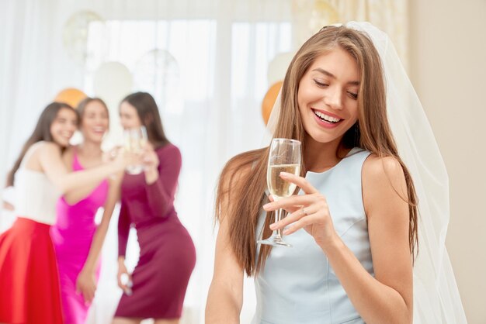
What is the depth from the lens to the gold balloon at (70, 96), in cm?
443.0
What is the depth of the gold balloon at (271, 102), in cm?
412.5
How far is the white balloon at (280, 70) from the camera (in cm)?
435.5
